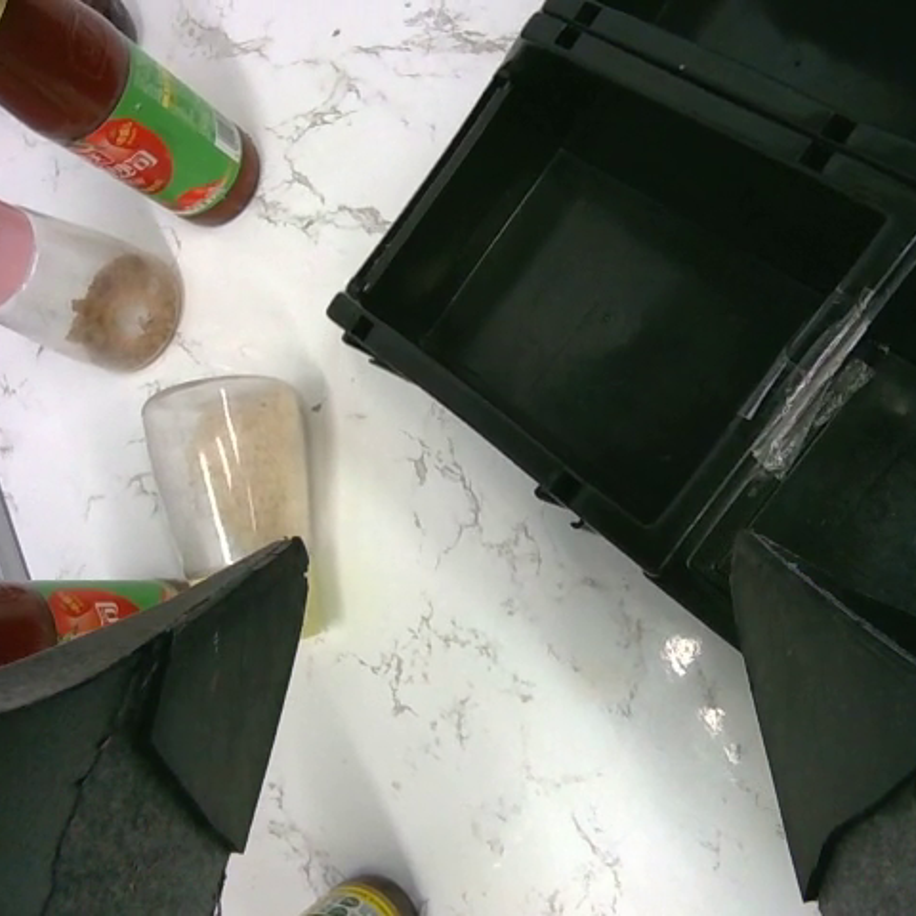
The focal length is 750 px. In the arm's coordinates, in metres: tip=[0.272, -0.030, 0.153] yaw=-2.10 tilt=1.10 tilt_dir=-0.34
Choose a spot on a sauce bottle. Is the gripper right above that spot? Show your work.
Sauce bottle: pixel (48, 58)
Spot straight below the gripper: (656, 577)
Offset right in the image ≈ -0.191 m
Offset up in the image ≈ 0.186 m
Image right, in the arm's axes = (cos(yaw), sin(yaw)) = (cos(-2.10), sin(-2.10)) = (-0.505, -0.863)
Image up, in the arm's axes = (-sin(yaw), cos(yaw)) = (0.863, -0.505)
Move = offset right × image right + offset up × image up = -0.191 × (-0.505, -0.863) + 0.186 × (0.863, -0.505) = (0.257, 0.071) m
New position = tip + move = (0.272, -0.030) + (0.257, 0.071) = (0.529, 0.041) m
Distance to move = √(0.257² + 0.071²) = 0.267 m
Lined up (within 0.02 m)? 0.267 ≥ 0.02, so no
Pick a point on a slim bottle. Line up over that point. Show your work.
Slim bottle: pixel (62, 285)
Spot straight below the gripper: (656, 577)
Offset right in the image ≈ -0.238 m
Offset up in the image ≈ 0.126 m
Image right, in the arm's axes = (cos(yaw), sin(yaw)) = (cos(-2.10), sin(-2.10)) = (-0.505, -0.863)
Image up, in the arm's axes = (-sin(yaw), cos(yaw)) = (0.863, -0.505)
Move = offset right × image right + offset up × image up = -0.238 × (-0.505, -0.863) + 0.126 × (0.863, -0.505) = (0.229, 0.142) m
New position = tip + move = (0.272, -0.030) + (0.229, 0.142) = (0.501, 0.112) m
Distance to move = √(0.229² + 0.142²) = 0.269 m
Already lined up (within 0.02 m)? 0.269 ≥ 0.02, so no
